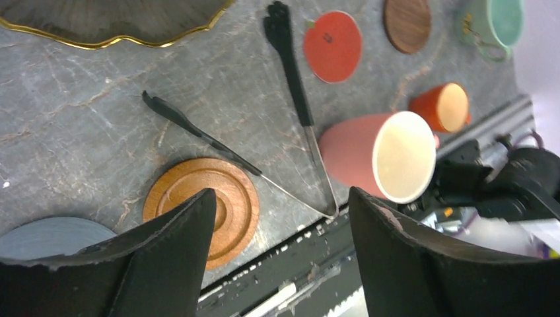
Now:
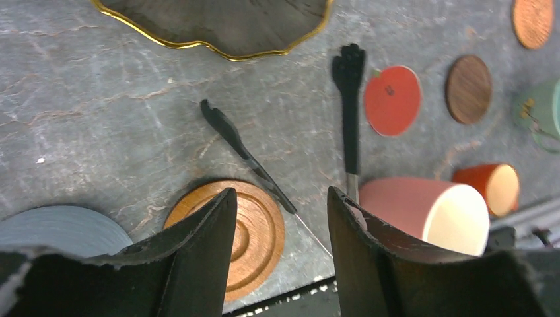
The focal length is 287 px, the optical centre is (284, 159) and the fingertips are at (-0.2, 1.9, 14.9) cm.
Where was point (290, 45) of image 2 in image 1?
[211, 18]
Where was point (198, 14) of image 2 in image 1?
[113, 9]
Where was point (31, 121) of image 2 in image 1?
out of view
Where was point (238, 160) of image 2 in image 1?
[195, 139]
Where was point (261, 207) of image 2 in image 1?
[229, 177]
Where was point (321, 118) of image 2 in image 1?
[266, 81]
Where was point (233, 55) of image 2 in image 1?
[158, 41]
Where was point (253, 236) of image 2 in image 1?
[228, 204]
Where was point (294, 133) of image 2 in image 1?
[243, 101]
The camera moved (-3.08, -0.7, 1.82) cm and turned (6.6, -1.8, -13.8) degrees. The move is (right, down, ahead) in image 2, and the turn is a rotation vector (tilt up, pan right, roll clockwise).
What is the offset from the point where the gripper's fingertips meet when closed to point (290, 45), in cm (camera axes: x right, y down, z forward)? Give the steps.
In image 1: (211, 18)
Lens distortion: small
With the camera's turn undone = (211, 18) rotated by (-6.6, 1.8, 13.8) degrees = (254, 46)
Shift in x = 254 - 290 = -36 px
Pixels from centre = 254 - 284 = -30 px
Depth = (focal length * move right - pixels from centre * move ahead) / shift = (287 * (-3.08) - (-30) * 1.82) / (-36) = (-883.96 - (-54.6)) / (-36) = -829.36 / (-36) = 23.0 cm
Right of the camera = (x - centre x) * depth / focal length = (290 - 284) * 23.0 / 287 = 0.5 cm
Down from the camera = (y - centre y) * depth / focal length = (45 - 159) * 23.0 / 287 = -9.1 cm
From the fingertips = (right, down, depth) - fingertips = (0.5, -9.1, 23.0) - (-0.2, 1.9, 14.9) = (0.7, -11.0, 8.1) cm
Is that point where the fingertips would close? no
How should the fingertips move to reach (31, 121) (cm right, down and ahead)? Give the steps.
In image 1: out of view, so can't triangulate
Depth by eye: about 19.4 cm
Right of the camera: about -17.4 cm
Down from the camera: about -2.6 cm
From the fingertips = (right, down, depth) - fingertips = (-17.4, -2.6, 19.4) - (-0.2, 1.9, 14.9) = (-17.2, -4.5, 4.5) cm
Is that point where the fingertips would close? no
